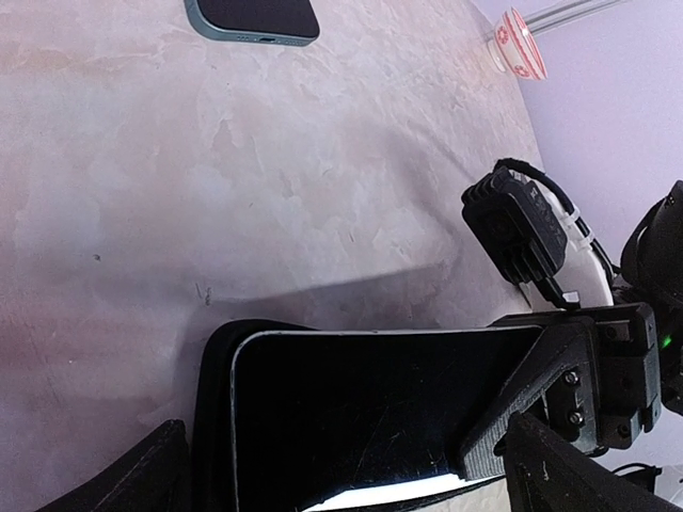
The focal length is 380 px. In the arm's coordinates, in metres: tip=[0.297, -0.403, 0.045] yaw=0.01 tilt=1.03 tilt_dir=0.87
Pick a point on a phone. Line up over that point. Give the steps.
Phone: pixel (267, 21)
Where the gripper would land: (303, 433)
Error right in the picture ≈ -0.015 m
Error up in the picture ≈ 0.162 m
Picture right, in the arm's axes = (cos(yaw), sin(yaw)) = (cos(0.01), sin(0.01)) = (1.000, 0.010)
Picture up, in the arm's axes = (-sin(yaw), cos(yaw)) = (-0.010, 1.000)
Move = error right · picture right + error up · picture up = -0.015 · (1.000, 0.010) + 0.162 · (-0.010, 1.000) = (-0.017, 0.162) m
Goal = tip + move = (0.297, -0.403) + (-0.017, 0.162) = (0.280, -0.241) m
Length of the move = √((-0.017)² + 0.162²) = 0.163 m
Lined up to begin with (within 0.02 m)? 0.163 ≥ 0.02, so no
